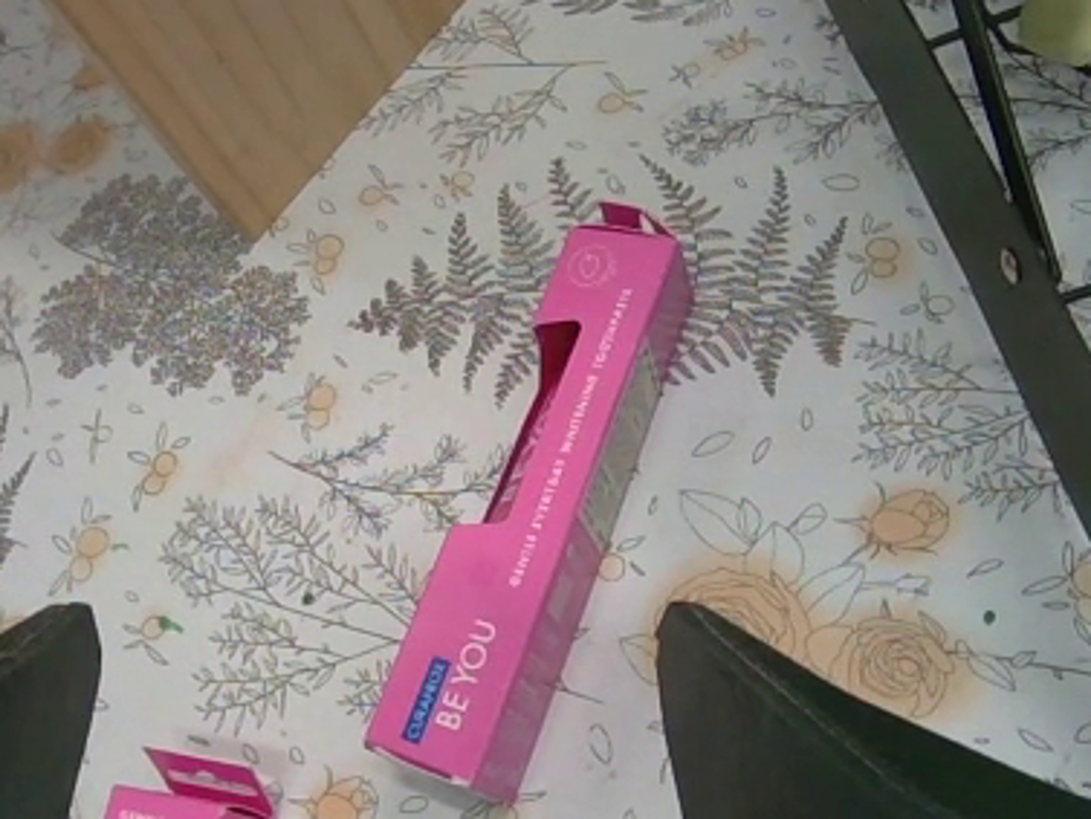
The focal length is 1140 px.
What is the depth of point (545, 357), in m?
0.322
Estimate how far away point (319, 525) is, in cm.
36.2
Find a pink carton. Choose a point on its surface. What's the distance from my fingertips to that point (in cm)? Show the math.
Where the fingertips would meet: pixel (372, 631), depth ≈ 14.9 cm
Pink carton: pixel (470, 690), depth ≈ 28.5 cm
Forward = object depth − fingertip depth = 28.5 − 14.9 = 13.6 cm
Right of the fingertips ≈ 2.3 cm
Down from the fingertips ≈ 3.2 cm
Distance = √(forward² + right² + down²) = √(13.6² + 2.3² + 3.2²) = 14.2 cm
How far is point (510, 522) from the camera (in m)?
0.297
